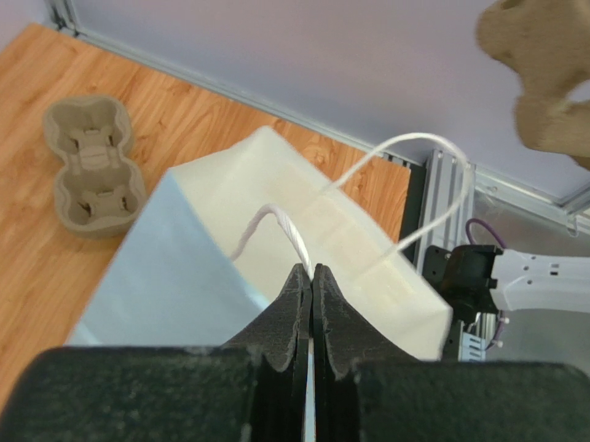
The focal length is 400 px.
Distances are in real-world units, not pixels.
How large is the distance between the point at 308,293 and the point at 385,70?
0.618 meters

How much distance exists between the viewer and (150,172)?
61.4 cm

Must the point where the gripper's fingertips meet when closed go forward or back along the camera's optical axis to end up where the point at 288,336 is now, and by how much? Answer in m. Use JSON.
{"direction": "back", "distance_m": 0.068}

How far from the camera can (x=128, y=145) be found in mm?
565

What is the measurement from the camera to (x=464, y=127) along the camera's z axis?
0.698m

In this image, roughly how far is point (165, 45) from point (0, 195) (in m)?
0.378

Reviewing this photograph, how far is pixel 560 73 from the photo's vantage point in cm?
13.1

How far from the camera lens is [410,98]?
0.681 m

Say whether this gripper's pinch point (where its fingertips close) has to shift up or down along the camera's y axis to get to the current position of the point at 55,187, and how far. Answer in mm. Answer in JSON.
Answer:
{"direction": "up", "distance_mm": 62}

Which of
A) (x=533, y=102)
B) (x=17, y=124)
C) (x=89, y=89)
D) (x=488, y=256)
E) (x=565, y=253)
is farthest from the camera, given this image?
(x=565, y=253)

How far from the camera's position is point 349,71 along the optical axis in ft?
2.201

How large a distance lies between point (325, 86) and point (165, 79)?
0.279 metres

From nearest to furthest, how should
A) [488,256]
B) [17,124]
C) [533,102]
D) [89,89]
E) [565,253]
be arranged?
[533,102] → [488,256] → [17,124] → [89,89] → [565,253]

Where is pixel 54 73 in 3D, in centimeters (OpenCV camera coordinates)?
(-38.7, -23.7, 65.8)

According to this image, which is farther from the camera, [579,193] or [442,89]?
[579,193]

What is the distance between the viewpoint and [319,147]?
705mm

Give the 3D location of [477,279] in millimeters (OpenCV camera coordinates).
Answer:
(225, 72, 478)

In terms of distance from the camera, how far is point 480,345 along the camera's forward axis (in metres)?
0.591

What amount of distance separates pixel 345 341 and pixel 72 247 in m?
0.556

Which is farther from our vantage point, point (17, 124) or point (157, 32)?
point (157, 32)

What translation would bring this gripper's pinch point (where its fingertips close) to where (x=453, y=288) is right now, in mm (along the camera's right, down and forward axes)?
(193, 65, 344)

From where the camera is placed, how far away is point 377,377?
3.1 centimetres

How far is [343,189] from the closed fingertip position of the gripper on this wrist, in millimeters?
537

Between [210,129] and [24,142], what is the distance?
0.266 metres

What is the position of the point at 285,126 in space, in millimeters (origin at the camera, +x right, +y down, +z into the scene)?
(-16, -167, 709)

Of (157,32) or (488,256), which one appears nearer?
(488,256)
